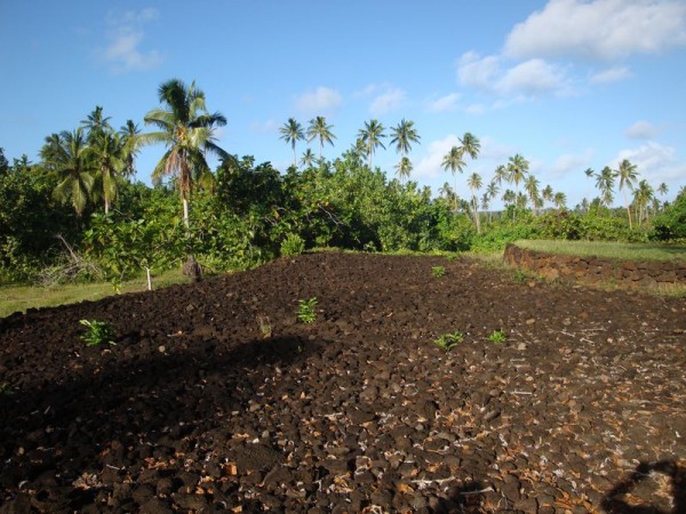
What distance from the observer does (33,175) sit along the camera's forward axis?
86.9ft

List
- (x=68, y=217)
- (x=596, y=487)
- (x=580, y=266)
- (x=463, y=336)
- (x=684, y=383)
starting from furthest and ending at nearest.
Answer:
(x=68, y=217), (x=580, y=266), (x=463, y=336), (x=684, y=383), (x=596, y=487)

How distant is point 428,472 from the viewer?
3.16 metres

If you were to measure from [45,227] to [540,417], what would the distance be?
74.5 feet

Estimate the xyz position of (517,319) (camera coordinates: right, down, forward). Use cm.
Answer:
(233, 83, 672)

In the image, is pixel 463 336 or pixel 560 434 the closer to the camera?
pixel 560 434

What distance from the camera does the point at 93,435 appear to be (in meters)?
3.36

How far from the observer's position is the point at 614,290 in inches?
343

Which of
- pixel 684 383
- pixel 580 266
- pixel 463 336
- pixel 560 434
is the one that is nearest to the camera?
pixel 560 434

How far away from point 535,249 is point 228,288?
713cm

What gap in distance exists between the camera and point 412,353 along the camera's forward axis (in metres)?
5.32

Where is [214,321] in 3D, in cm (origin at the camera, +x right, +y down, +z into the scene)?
(-160, 80, 624)

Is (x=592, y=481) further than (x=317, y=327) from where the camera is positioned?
No

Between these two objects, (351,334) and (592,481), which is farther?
(351,334)

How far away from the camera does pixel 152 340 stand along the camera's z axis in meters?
5.36

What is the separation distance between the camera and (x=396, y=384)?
14.7 feet

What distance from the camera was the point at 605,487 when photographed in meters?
3.01

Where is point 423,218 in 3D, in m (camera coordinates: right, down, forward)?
(3.19, -1.51, 19.84)

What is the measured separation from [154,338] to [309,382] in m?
1.99

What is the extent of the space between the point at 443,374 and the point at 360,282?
4687mm

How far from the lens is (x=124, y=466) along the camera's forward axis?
3.06 m

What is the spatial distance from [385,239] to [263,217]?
5.69 metres

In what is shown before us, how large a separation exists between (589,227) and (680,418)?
1936cm
